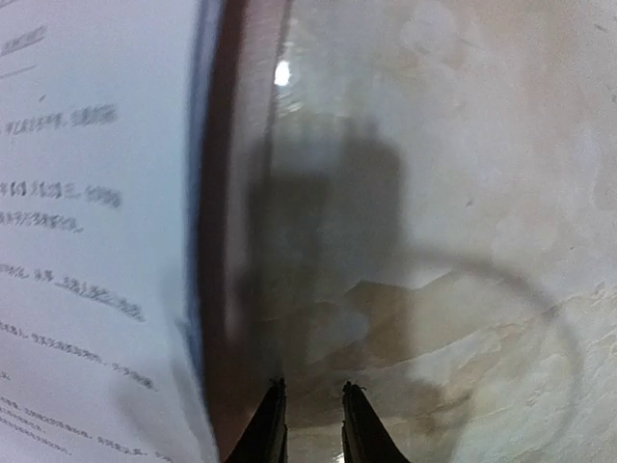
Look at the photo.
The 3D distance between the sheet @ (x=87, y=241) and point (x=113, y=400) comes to 6.0 cm.
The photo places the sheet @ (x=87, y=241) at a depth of 7.7 cm.
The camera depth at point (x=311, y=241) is 8.0 cm.
